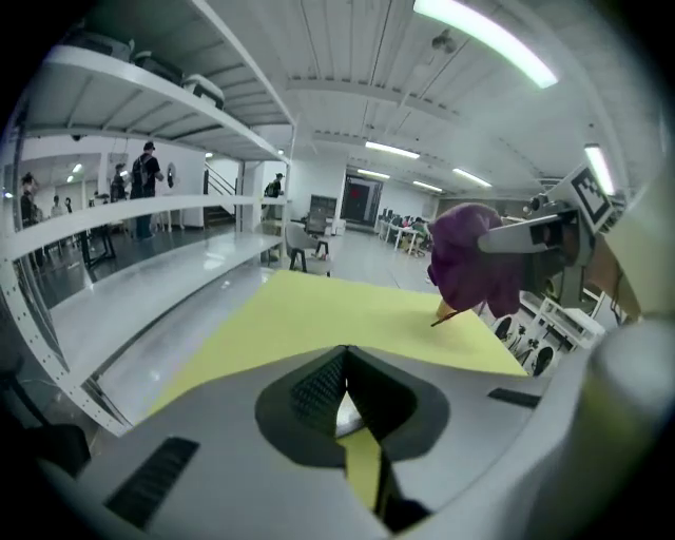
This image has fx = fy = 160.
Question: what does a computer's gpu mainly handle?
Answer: graphics and parallel calculations

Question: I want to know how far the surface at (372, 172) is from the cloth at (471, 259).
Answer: 18.6 ft

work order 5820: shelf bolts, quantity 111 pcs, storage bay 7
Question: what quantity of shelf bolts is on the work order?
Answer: 111 pcs

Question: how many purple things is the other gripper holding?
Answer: just one

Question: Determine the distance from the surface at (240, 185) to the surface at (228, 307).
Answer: 4.6 ft

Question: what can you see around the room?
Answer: metal shelves, a yellow tabletop, a purple item, robot grippers, chairs, desks, people, ceiling lights

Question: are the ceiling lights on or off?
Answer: they're on.

